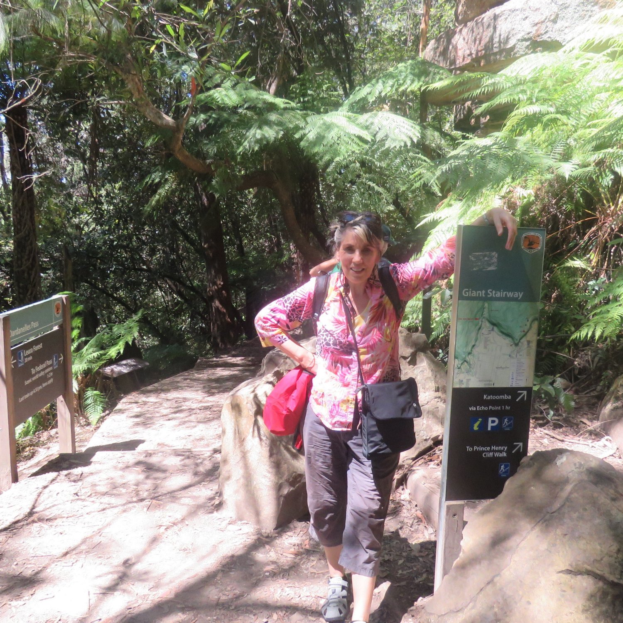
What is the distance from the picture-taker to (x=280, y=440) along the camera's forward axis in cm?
360

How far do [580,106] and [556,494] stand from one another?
3404 millimetres

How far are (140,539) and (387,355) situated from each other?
80.5 inches

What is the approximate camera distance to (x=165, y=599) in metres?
2.80

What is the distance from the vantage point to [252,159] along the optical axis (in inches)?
246

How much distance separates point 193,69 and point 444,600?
5372 millimetres

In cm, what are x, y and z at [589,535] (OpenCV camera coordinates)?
(95, 76, 186)

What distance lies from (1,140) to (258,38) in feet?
15.5

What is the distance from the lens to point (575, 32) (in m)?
5.80

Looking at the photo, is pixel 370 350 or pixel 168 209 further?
pixel 168 209

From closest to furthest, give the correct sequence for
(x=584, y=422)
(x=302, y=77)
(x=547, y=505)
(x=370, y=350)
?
1. (x=547, y=505)
2. (x=370, y=350)
3. (x=584, y=422)
4. (x=302, y=77)

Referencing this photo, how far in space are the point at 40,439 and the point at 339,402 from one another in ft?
16.7

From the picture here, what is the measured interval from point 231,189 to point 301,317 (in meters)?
4.58

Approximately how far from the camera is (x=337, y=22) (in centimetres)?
826

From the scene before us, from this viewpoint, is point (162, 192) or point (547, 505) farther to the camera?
point (162, 192)

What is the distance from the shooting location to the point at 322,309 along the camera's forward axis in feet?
8.33

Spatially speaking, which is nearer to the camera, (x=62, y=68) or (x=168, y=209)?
(x=62, y=68)

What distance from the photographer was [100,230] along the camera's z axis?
13078 mm

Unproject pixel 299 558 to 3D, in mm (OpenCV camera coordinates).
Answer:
(-69, 1443, 3195)

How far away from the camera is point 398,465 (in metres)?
3.98

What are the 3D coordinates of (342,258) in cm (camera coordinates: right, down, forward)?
(14, -23, 242)

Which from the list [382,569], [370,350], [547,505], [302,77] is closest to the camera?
[547,505]

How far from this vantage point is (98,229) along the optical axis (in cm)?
1312
